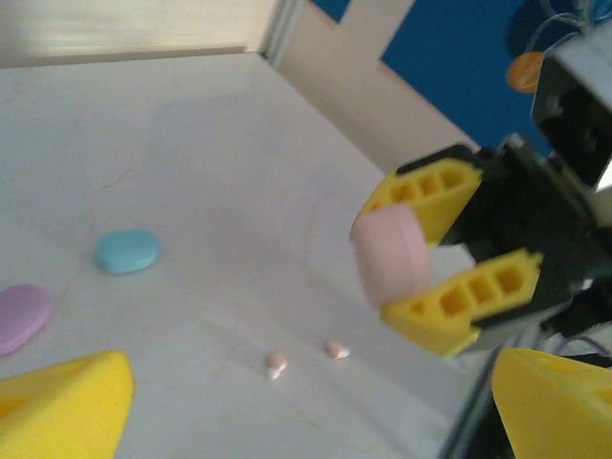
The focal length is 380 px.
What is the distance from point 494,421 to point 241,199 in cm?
42.5

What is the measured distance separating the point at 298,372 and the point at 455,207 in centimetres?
28.5

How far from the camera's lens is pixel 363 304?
0.493 meters

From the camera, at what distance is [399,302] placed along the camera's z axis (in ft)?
0.513

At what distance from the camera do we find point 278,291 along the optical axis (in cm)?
45.1

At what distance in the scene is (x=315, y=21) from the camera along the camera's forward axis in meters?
0.769

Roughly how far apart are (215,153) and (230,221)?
0.126 metres

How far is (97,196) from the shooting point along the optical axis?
1.399ft

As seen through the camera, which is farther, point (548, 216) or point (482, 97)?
point (482, 97)

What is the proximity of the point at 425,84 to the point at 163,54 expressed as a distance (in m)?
0.474

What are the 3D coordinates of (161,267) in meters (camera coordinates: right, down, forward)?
(-0.158, 0.043, 0.406)

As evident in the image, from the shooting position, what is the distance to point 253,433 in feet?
1.127

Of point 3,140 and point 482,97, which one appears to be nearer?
point 3,140

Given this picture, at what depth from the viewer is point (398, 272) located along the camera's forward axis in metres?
0.151

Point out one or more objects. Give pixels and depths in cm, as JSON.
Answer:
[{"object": "light blue case", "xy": [126, 251], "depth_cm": 37.6}]

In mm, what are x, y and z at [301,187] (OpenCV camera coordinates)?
(-8, -62, 587)

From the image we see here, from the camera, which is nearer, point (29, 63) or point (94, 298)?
point (94, 298)

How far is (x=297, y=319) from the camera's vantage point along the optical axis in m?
0.437
